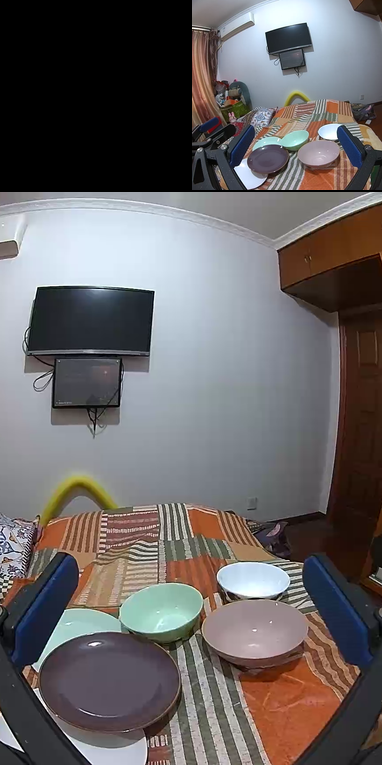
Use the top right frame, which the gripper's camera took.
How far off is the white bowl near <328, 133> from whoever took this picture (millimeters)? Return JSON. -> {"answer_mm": 447}
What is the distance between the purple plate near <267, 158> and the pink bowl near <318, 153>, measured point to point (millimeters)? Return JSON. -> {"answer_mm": 231}
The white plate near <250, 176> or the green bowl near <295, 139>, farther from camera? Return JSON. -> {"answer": "green bowl"}
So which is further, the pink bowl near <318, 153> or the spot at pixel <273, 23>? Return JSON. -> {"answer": "spot at pixel <273, 23>"}
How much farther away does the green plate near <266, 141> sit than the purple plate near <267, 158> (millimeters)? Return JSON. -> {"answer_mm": 155}
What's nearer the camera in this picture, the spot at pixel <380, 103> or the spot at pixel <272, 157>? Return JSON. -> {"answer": "spot at pixel <272, 157>"}
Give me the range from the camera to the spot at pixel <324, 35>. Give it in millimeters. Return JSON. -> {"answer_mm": 1364}
